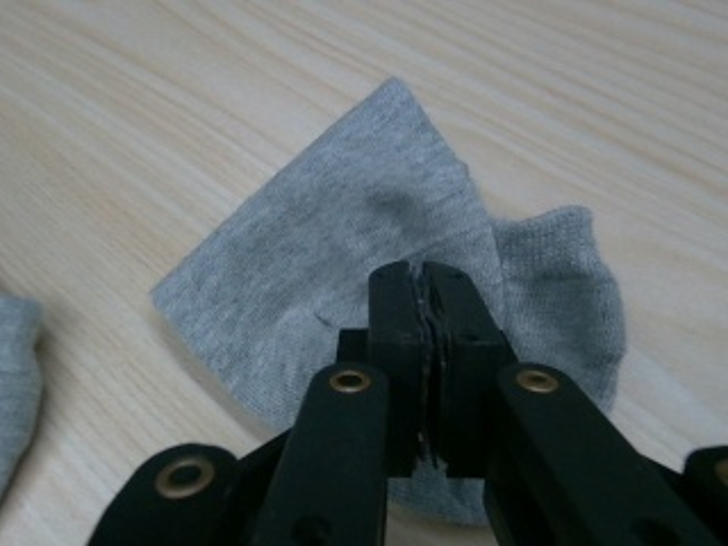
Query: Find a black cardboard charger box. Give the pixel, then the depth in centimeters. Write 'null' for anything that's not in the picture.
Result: null
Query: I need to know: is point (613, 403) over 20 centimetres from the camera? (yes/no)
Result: no
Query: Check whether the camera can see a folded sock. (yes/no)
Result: yes
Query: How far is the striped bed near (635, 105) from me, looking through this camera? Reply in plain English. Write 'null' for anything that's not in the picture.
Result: null
